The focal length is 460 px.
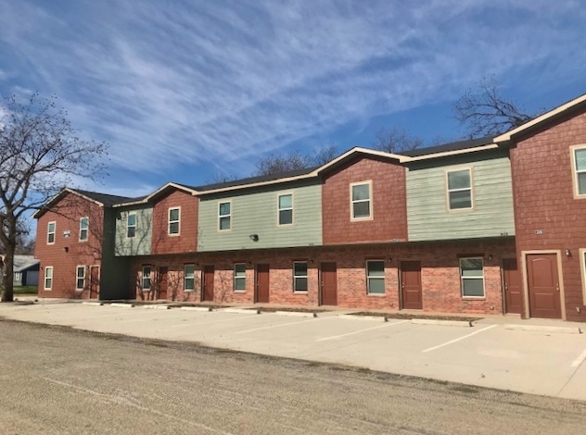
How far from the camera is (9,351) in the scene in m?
9.71

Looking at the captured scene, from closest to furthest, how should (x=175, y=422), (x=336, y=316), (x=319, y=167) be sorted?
1. (x=175, y=422)
2. (x=336, y=316)
3. (x=319, y=167)

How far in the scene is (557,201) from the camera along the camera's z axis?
1435cm

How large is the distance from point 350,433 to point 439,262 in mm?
14396

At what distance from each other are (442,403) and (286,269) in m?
16.5

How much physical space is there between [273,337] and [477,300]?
887 cm

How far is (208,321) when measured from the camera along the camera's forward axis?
52.7ft

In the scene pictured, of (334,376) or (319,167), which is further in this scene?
(319,167)

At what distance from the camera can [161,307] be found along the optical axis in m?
22.0

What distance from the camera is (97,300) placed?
93.0 feet

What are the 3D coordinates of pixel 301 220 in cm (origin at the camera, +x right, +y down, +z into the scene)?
(40, 15, 2095)

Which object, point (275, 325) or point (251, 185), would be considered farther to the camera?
point (251, 185)

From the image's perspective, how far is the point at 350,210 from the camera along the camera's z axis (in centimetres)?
1947

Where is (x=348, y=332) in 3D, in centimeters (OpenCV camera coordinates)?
(154, 322, 1285)

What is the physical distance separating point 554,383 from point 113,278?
27431 millimetres

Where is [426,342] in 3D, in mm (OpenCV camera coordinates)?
(3185, 2987, 10938)

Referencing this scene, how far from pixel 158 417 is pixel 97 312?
686 inches

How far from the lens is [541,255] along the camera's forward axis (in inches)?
573

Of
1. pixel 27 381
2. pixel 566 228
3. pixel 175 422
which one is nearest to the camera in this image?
pixel 175 422

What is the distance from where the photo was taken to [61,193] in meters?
31.9

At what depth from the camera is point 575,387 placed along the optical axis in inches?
265

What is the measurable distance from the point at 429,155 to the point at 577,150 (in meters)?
4.75

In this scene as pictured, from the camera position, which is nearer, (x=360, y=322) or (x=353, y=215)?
(x=360, y=322)
